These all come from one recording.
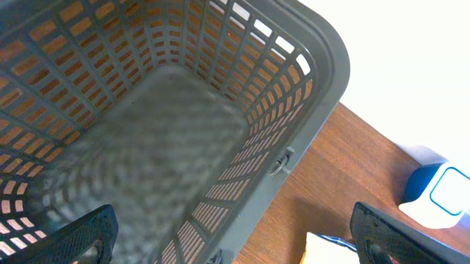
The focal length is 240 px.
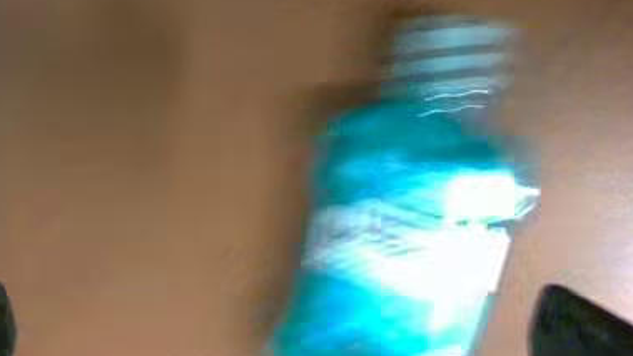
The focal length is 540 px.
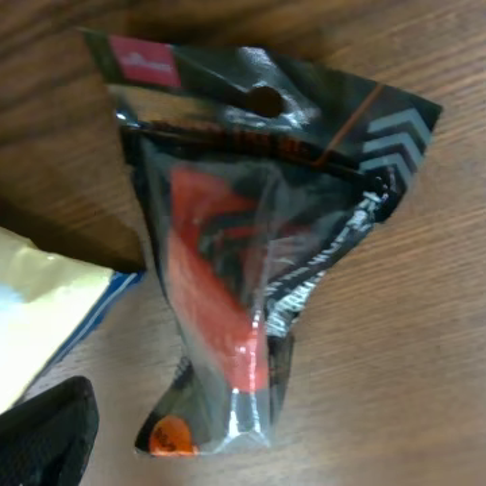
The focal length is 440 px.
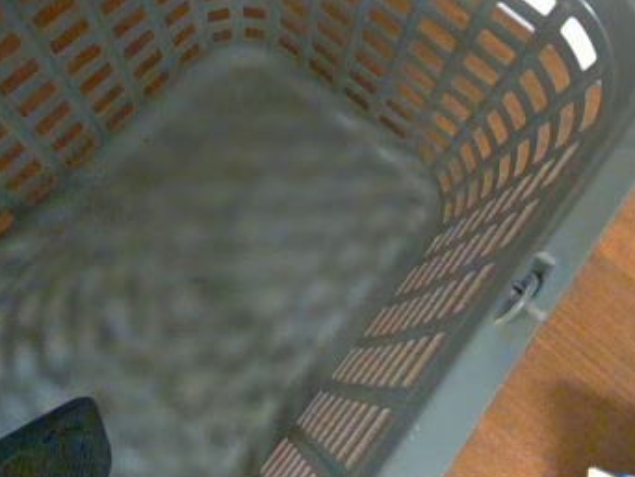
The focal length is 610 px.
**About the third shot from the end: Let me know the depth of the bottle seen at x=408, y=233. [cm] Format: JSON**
{"answer_cm": 20.6}

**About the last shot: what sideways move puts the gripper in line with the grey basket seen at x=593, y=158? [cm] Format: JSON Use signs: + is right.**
{"right_cm": 7.5}

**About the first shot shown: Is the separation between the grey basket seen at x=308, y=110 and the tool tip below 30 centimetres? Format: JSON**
{"answer": true}

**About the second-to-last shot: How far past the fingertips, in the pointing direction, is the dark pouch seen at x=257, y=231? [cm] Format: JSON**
{"answer_cm": 3.4}

